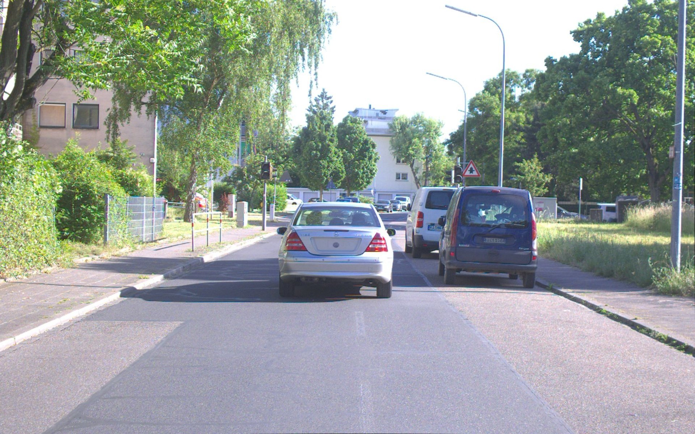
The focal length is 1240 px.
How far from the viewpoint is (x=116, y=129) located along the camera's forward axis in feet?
213

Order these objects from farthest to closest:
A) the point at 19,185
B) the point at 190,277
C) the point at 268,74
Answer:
the point at 268,74, the point at 190,277, the point at 19,185

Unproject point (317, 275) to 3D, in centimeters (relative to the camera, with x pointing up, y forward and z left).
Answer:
(-87, 1716, 39)

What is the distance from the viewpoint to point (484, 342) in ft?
43.3

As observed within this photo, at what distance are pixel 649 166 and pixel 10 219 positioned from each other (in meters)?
50.3

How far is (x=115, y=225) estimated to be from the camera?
94.9 ft

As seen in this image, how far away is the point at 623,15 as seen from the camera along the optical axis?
2676 inches

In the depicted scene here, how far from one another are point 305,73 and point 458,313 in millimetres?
38119

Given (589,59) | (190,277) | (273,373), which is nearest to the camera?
(273,373)

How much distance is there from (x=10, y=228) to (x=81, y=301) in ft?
10.4

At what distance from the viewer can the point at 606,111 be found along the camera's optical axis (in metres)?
67.2

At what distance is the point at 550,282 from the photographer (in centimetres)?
2336

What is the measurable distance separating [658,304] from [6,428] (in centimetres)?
1235

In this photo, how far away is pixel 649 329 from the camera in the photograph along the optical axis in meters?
15.3

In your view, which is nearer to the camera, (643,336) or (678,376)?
(678,376)

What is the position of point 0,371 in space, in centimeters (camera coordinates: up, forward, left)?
(-135, 1055, 293)

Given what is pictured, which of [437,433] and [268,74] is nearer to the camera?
[437,433]

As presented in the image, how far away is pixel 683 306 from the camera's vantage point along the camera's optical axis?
712 inches

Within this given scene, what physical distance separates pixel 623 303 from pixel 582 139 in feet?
164

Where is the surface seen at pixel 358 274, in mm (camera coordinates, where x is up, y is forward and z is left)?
(-846, 17154, -186)

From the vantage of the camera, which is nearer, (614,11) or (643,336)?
(643,336)

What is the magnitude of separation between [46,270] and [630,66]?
50.9 m

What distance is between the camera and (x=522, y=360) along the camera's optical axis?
1190 cm
